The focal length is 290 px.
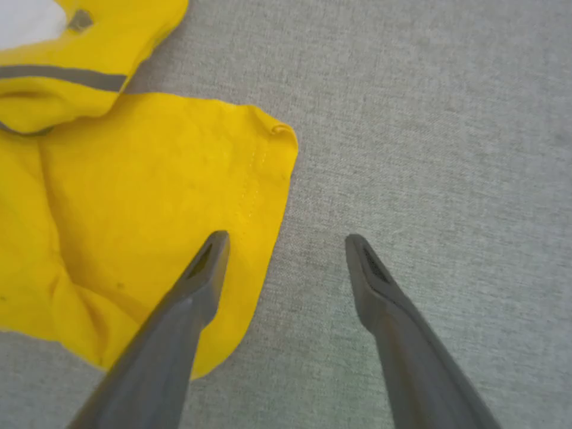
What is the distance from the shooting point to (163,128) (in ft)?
0.365

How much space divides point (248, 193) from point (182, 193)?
0.025 metres

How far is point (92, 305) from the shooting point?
0.323 feet

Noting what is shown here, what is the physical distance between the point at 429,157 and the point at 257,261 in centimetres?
7.7

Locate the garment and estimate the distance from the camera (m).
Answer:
(90, 208), 0.108 m

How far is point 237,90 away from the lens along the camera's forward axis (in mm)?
117

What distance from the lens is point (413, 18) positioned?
0.130 meters

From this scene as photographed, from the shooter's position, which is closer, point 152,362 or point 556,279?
point 152,362

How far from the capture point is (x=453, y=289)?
106mm

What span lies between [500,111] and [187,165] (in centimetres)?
12.8

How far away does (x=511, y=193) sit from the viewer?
114 mm

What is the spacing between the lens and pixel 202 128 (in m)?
0.112

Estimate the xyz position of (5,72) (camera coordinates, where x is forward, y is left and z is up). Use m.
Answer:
(0.088, 0.091, 0.046)

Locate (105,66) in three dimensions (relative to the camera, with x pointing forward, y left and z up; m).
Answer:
(0.097, 0.062, 0.051)

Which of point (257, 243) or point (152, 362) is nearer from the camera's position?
point (152, 362)

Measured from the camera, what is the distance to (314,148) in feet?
0.373

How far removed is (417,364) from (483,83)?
120 mm
